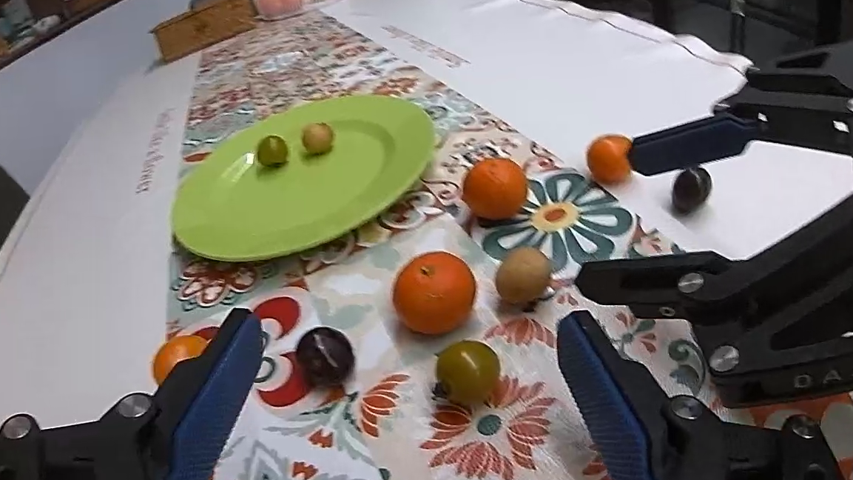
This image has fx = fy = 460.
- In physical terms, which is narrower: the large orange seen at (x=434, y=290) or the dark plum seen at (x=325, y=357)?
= dark plum
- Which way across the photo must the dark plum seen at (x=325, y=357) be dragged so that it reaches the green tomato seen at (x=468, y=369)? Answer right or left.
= right
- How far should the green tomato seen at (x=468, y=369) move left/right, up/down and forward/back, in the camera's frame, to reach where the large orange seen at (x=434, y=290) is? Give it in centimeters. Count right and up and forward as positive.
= -1.2, +2.7, +2.9
